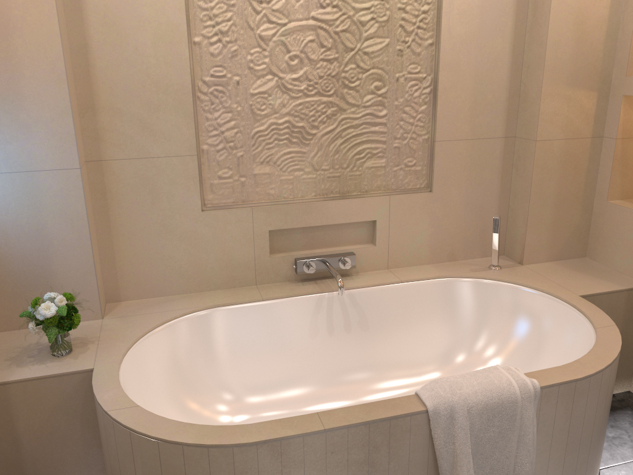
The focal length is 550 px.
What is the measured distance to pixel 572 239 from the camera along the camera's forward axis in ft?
8.86

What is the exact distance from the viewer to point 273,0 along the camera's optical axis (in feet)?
7.10

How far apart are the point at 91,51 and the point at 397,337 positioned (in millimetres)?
1705

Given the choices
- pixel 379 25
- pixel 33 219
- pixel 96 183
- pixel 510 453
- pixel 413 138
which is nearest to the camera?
pixel 510 453

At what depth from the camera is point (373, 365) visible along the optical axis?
2.42 meters

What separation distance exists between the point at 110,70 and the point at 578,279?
216 centimetres

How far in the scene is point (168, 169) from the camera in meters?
2.21

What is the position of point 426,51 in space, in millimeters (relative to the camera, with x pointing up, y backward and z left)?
(812, -2397, -482)

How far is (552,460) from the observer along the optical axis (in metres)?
1.79

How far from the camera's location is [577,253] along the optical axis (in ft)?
8.97

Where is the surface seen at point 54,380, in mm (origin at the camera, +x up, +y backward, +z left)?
(-465, -1789, 856)

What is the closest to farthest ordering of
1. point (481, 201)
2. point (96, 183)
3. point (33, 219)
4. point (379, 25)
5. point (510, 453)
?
point (510, 453) → point (33, 219) → point (96, 183) → point (379, 25) → point (481, 201)

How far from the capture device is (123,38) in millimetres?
2031

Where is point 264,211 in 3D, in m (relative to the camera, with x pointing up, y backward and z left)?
(0.11, -2.38, 0.23)

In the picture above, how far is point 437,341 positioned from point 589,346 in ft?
2.22

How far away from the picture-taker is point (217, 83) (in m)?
2.19

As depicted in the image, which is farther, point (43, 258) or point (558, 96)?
point (558, 96)

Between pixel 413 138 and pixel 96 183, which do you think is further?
pixel 413 138

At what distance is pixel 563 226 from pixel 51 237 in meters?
2.27

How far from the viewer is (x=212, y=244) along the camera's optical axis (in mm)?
2354

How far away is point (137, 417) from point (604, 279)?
6.75 feet

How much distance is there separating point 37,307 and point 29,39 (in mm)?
892
